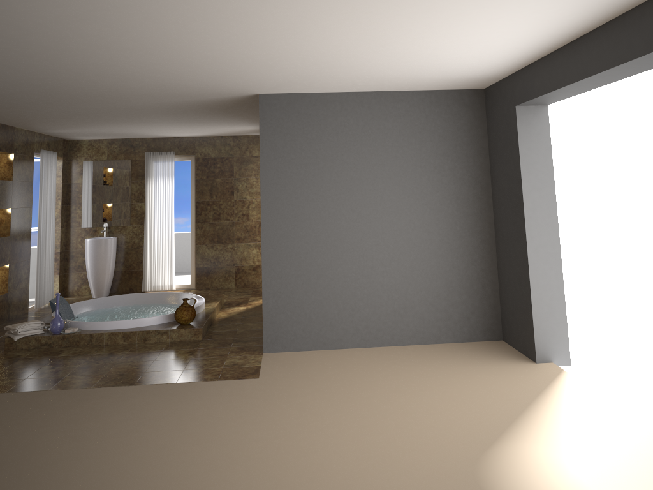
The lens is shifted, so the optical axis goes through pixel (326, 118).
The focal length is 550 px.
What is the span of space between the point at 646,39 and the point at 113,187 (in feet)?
26.6

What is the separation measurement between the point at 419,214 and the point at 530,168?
47.3 inches

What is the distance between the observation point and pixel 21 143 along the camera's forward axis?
751 centimetres

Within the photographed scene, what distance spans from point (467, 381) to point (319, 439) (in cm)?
145

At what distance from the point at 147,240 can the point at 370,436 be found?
6.42m

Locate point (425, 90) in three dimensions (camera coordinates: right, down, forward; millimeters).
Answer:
(1023, -281, 5683)

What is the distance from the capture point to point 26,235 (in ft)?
24.9

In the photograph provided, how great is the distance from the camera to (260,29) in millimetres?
3414

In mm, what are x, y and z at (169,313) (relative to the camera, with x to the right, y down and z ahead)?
(-1933, 2411, 6804)

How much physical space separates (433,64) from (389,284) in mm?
2252

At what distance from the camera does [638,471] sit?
2861mm

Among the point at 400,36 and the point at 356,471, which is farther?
the point at 400,36

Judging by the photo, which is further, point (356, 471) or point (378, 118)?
point (378, 118)

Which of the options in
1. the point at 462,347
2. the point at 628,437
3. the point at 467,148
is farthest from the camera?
the point at 467,148

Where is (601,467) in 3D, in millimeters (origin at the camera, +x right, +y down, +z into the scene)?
(1454, 1844, 2911)

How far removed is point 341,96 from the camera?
5.61m

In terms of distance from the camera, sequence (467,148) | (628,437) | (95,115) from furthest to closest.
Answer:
(95,115)
(467,148)
(628,437)

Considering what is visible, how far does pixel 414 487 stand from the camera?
2.78m

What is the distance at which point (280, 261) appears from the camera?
535cm

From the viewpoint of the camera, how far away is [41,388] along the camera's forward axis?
175 inches

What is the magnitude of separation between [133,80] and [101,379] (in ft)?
8.28

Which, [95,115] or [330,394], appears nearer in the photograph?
[330,394]

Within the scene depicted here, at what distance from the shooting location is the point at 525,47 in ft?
13.4
